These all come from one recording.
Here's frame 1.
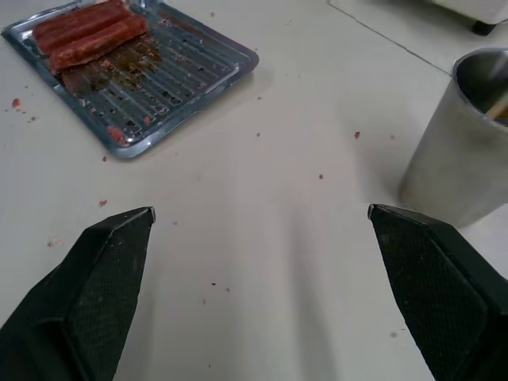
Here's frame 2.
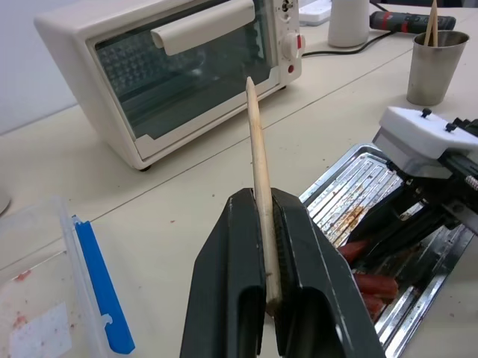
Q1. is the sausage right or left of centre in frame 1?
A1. left

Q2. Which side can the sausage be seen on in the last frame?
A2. right

